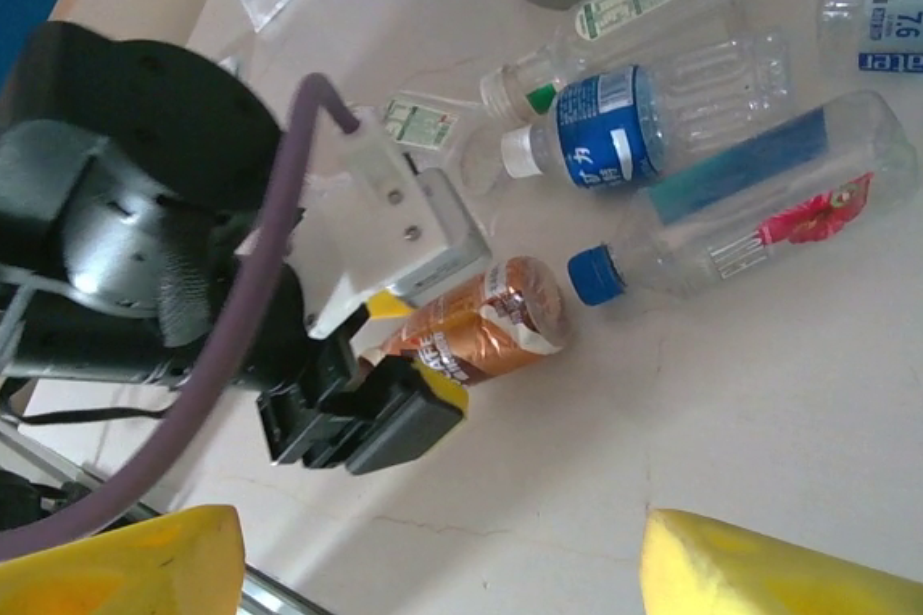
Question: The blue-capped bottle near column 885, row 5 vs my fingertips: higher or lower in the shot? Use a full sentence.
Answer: In the shot, the blue-capped bottle near column 885, row 5 appears higher than the fingertips.

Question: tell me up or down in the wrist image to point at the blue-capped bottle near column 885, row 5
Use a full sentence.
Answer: In the camera picture, the jaws need to travel toward the blue-capped bottle near column 885, row 5 by going up.

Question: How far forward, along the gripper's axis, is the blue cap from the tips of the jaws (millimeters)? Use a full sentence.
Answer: In the pointing direction, the distance still to close between the jaws and the blue cap is 244 mm.

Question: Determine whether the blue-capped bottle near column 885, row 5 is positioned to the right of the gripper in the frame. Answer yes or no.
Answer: yes

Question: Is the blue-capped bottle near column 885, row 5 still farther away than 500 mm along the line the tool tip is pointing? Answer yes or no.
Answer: no

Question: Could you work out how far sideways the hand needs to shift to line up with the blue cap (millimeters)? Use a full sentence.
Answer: The lateral shift required before the jaws line up with the blue cap is 83 mm to the right.

